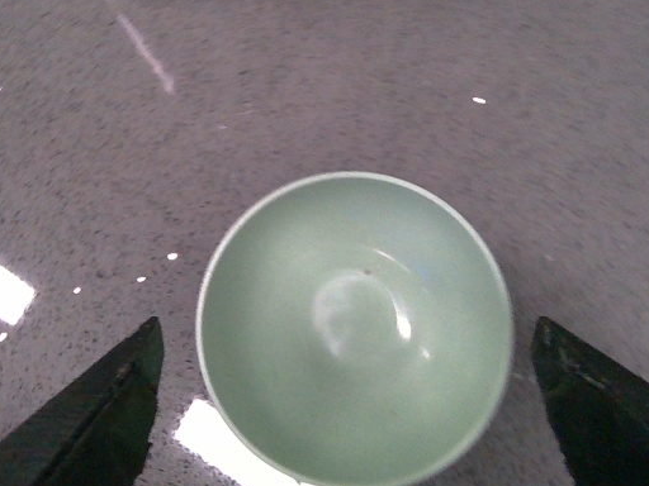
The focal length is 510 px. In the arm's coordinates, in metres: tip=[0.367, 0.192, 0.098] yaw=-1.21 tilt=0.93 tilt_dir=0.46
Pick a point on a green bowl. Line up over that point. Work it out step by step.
Green bowl: pixel (355, 314)
Spot straight below the gripper: (347, 386)
Offset right in the picture ≈ 0.005 m
Offset up in the picture ≈ 0.035 m
Picture right, in the arm's axes = (cos(yaw), sin(yaw)) = (cos(-1.21), sin(-1.21)) = (0.353, -0.936)
Picture up, in the arm's axes = (-sin(yaw), cos(yaw)) = (0.936, 0.353)
Move = offset right × picture right + offset up × picture up = 0.005 × (0.353, -0.936) + 0.035 × (0.936, 0.353) = (0.035, 0.008) m
New position = tip + move = (0.367, 0.192) + (0.035, 0.008) = (0.402, 0.200) m
Length of the move = √(0.035² + 0.008²) = 0.036 m
Already lined up (within 0.02 m)? 0.036 ≥ 0.02, so no
